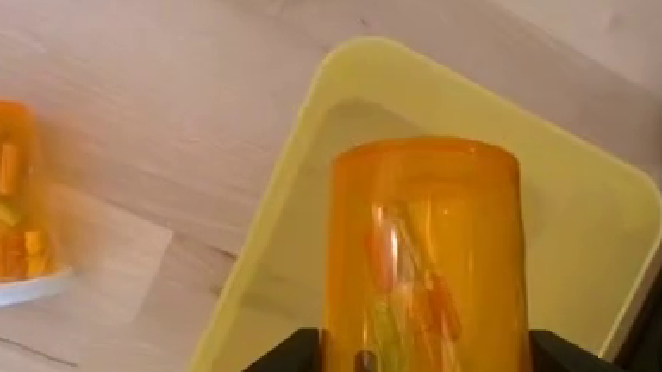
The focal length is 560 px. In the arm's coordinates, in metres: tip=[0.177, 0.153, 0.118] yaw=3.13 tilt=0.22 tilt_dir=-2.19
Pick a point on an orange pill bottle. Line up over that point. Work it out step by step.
Orange pill bottle: at (426, 290)
Spot straight below the gripper: (430, 351)
Offset right in the picture ≈ -0.005 m
Offset up in the picture ≈ 0.017 m
Picture right, in the arm's axes = (cos(yaw), sin(yaw)) = (cos(3.13), sin(3.13)) = (-1.000, 0.012)
Picture up, in the arm's axes = (-sin(yaw), cos(yaw)) = (-0.012, -1.000)
Move = offset right · picture right + offset up · picture up = -0.005 · (-1.000, 0.012) + 0.017 · (-0.012, -1.000) = (0.005, -0.017) m
New position = tip + move = (0.177, 0.153) + (0.005, -0.017) = (0.182, 0.136) m
Length of the move = √(0.005² + (-0.017)²) = 0.018 m
Already lined up (within 0.02 m)? 0.018 < 0.02, so yes
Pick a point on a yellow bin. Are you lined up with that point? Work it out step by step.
Yellow bin: at (611, 219)
Spot straight below the gripper: (430, 351)
Offset right in the picture ≈ 0.112 m
Offset up in the picture ≈ 0.011 m
Picture right, in the arm's axes = (cos(yaw), sin(yaw)) = (cos(3.13), sin(3.13)) = (-1.000, 0.012)
Picture up, in the arm's axes = (-sin(yaw), cos(yaw)) = (-0.012, -1.000)
Move = offset right · picture right + offset up · picture up = 0.112 · (-1.000, 0.012) + 0.011 · (-0.012, -1.000) = (-0.112, -0.010) m
New position = tip + move = (0.177, 0.153) + (-0.112, -0.010) = (0.065, 0.143) m
Length of the move = √((-0.112)² + (-0.010)²) = 0.112 m
Lined up (within 0.02 m)? 0.112 ≥ 0.02, so no
